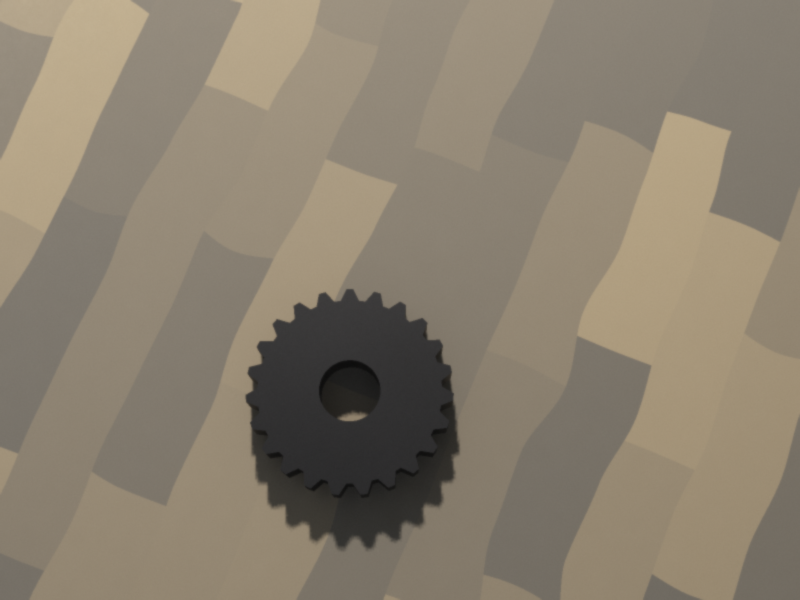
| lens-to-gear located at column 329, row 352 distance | 28.1 centimetres |
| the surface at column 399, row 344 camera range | 28.1 centimetres |
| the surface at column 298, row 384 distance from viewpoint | 27.9 centimetres |
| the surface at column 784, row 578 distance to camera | 27.9 centimetres |
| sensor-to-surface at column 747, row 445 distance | 28.6 centimetres |
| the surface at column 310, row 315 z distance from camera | 28.3 centimetres |
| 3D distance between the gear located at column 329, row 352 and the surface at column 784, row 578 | 10.9 centimetres |
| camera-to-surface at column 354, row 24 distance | 30.8 centimetres |
